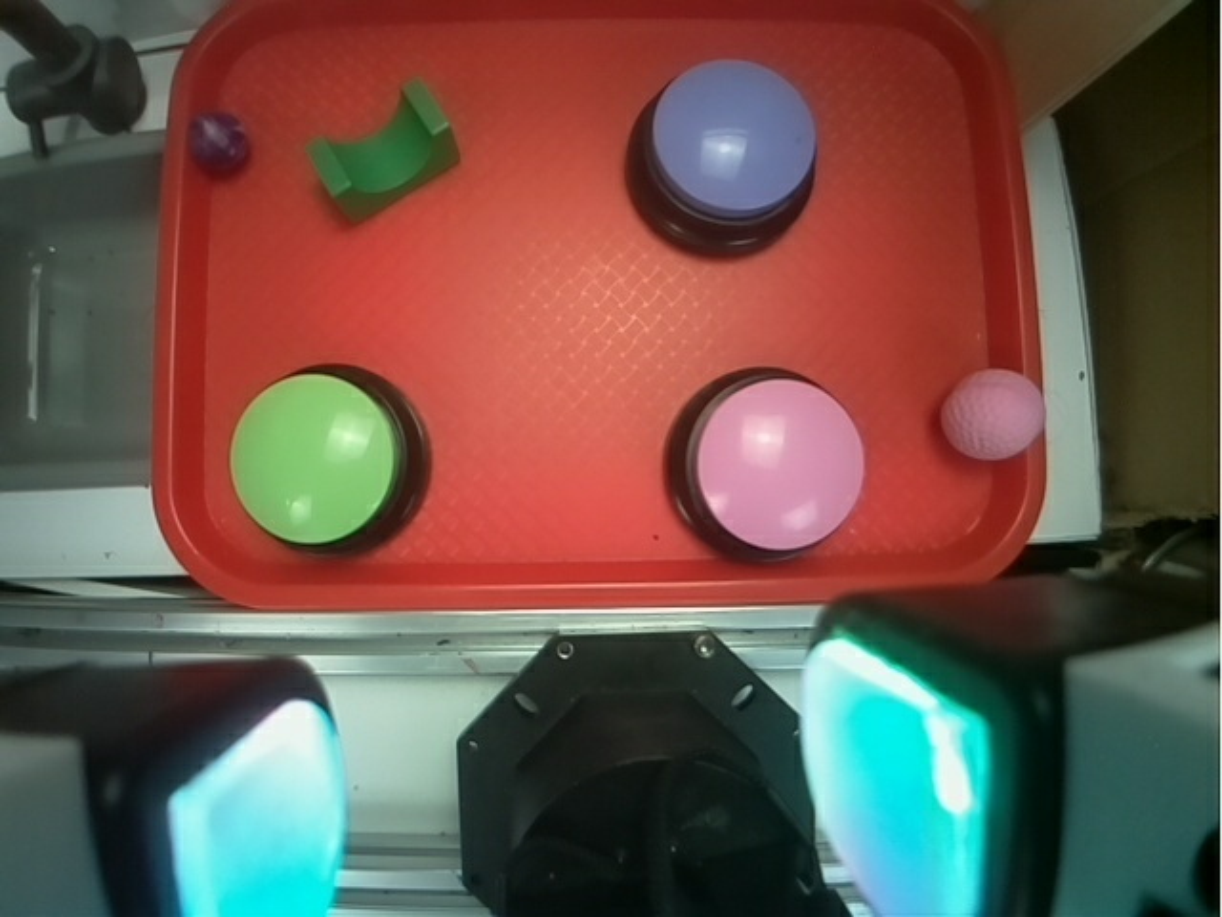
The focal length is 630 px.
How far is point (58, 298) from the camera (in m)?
0.29
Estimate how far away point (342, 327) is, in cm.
29.1
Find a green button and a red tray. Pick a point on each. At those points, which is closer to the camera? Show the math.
Green button: at (316, 444), depth ≈ 25.4 cm
Red tray: at (545, 333), depth ≈ 29.2 cm
Depths: 25.4 < 29.2
Closer to the camera: green button
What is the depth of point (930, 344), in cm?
29.4
